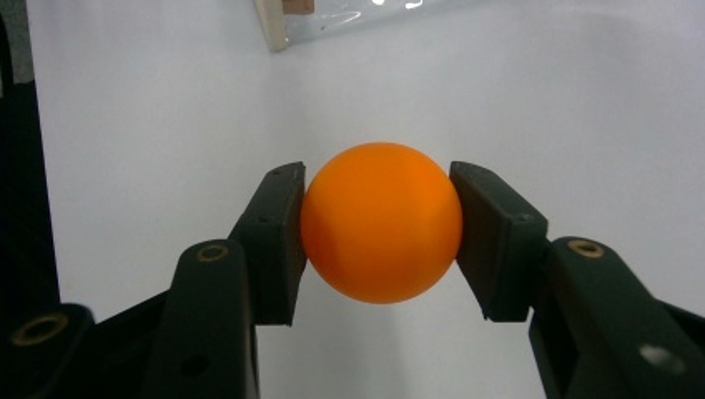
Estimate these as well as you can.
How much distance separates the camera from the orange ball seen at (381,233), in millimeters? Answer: Around 86 millimeters.
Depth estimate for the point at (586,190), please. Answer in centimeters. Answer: I'd say 20.3 centimeters.
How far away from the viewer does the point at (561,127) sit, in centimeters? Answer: Somewhere near 20.7 centimeters.
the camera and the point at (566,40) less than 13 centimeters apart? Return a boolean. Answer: false
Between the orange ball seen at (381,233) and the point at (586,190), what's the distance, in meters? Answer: About 0.172 meters, straight-line.
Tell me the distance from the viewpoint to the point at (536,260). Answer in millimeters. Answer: Maybe 77 millimeters.
